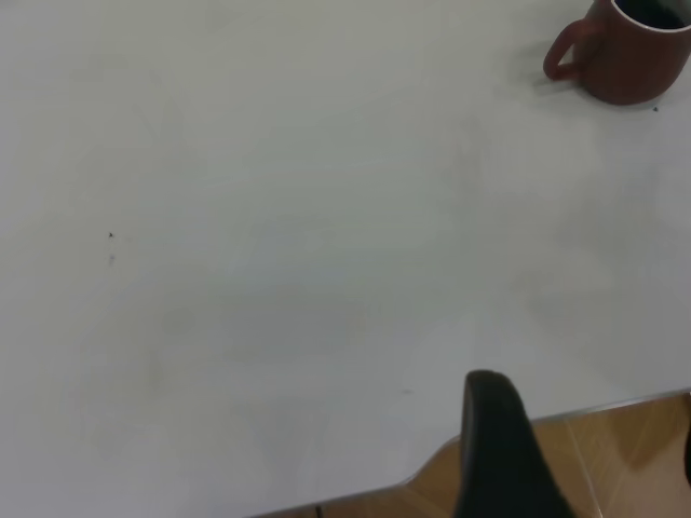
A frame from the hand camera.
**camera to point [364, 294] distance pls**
Around 51.5 centimeters.

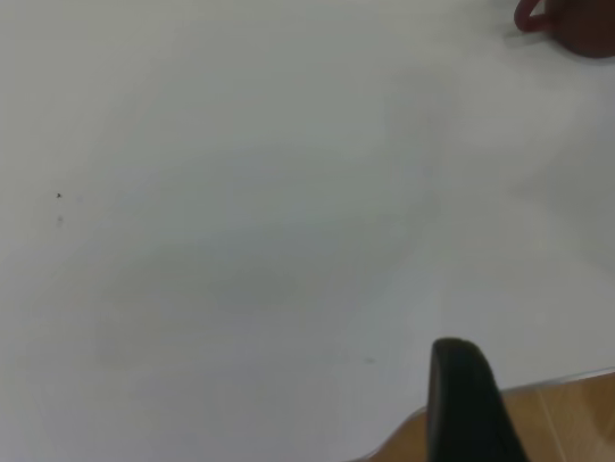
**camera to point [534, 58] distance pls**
Around 59.6 centimeters.

